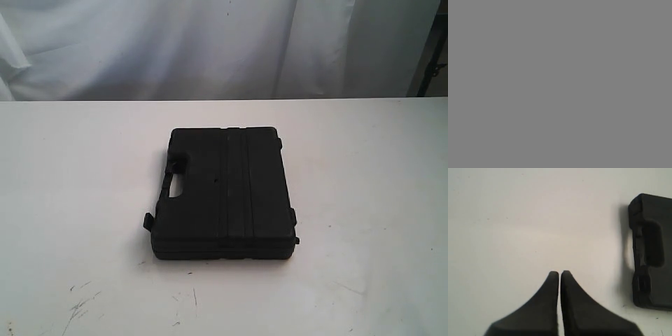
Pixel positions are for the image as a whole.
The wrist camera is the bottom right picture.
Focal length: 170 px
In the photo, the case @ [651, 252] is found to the right of the gripper.
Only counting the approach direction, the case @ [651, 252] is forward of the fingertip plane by 25.7 centimeters.
